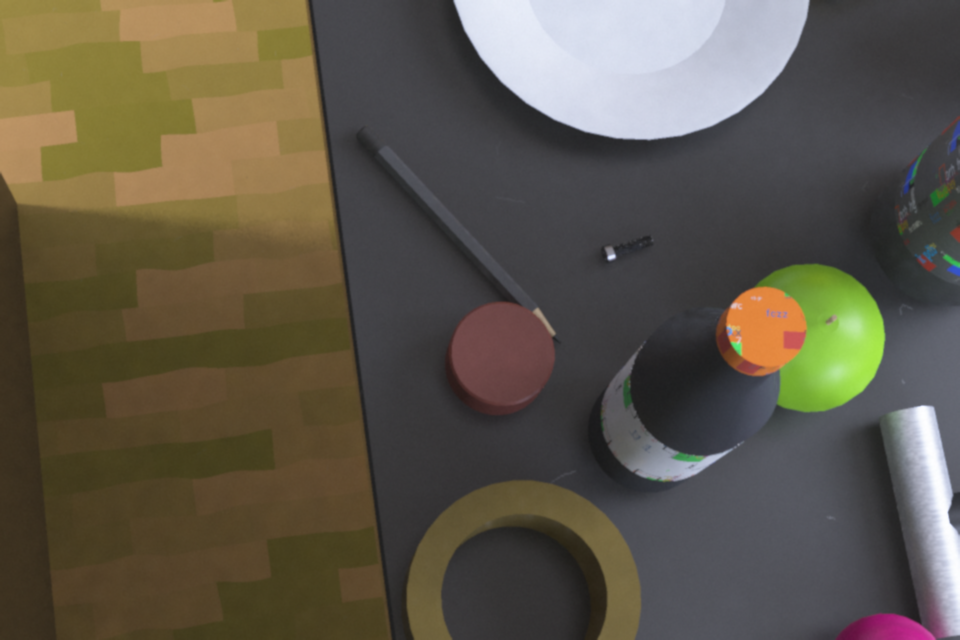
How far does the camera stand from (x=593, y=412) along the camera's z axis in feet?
2.852

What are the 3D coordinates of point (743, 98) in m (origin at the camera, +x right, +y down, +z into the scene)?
(0.134, -0.112, 0.908)

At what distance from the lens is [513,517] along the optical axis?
2.727 ft

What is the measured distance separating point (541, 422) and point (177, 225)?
0.880m

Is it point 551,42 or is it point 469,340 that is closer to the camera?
point 469,340

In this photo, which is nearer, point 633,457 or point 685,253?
point 633,457

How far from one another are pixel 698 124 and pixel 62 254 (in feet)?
3.013

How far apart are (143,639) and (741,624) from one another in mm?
859

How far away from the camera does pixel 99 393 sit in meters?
1.645

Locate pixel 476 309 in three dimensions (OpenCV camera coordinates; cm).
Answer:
(-0.2, -0.5, 86.0)

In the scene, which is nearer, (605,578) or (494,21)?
(605,578)

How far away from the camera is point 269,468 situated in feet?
5.396

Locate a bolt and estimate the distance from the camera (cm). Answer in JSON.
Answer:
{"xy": [625, 248], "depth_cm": 89.6}

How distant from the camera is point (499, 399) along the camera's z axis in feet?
2.792

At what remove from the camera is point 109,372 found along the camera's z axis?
1.650 meters

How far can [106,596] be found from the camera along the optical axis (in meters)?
1.604

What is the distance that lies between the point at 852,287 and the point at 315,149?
0.944 meters

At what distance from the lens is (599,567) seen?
2.693 ft
